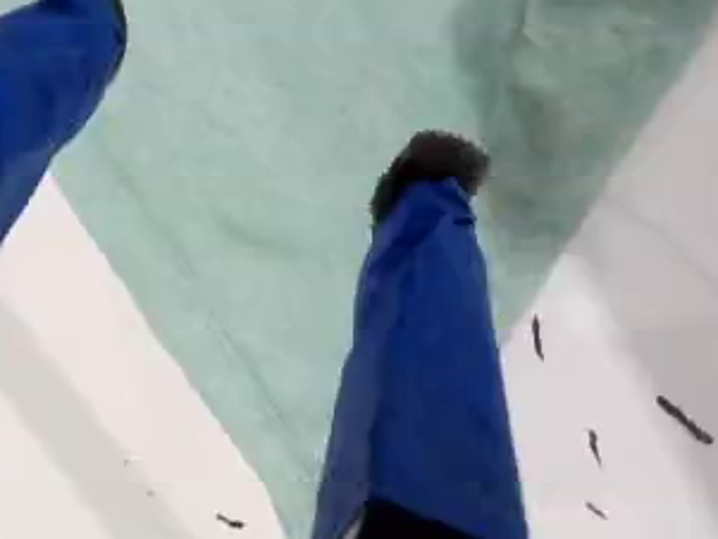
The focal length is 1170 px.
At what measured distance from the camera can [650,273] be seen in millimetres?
294

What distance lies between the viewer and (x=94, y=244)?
391mm

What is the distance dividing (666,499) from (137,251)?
18.2cm

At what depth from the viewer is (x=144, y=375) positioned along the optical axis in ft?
1.322

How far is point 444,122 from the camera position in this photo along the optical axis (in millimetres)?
307

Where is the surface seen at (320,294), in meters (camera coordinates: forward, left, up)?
(0.348, 0.011, -0.007)

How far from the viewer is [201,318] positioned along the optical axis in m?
0.376

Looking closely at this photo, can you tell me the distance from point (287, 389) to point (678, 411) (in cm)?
12.3

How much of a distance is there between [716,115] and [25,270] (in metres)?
0.247

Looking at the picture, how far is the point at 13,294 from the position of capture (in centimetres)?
41.8

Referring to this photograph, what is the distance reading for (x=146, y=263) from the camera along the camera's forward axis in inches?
14.99

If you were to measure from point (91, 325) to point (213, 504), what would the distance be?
74mm

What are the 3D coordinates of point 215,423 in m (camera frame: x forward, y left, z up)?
(0.393, 0.048, -0.052)

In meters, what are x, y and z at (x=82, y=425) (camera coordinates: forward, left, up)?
(0.427, 0.100, -0.057)

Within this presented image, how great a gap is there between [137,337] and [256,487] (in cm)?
6.5

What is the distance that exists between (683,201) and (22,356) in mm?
253

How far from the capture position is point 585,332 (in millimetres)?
307

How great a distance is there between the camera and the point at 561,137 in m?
0.288
